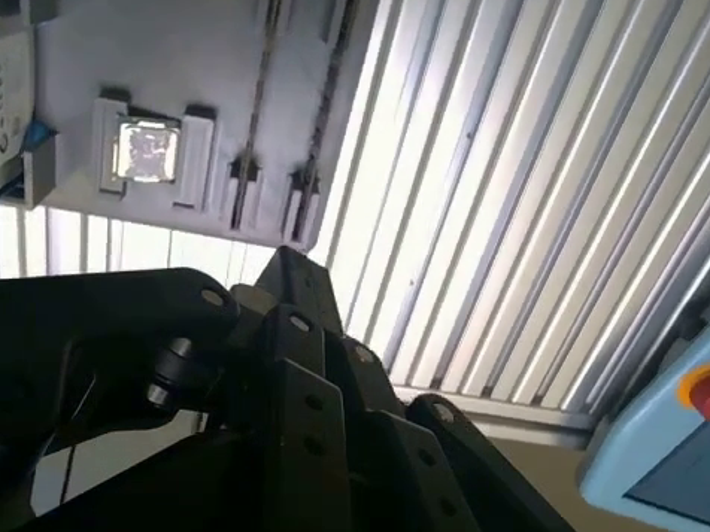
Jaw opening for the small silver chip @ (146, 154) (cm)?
Approximately 3.3 cm.

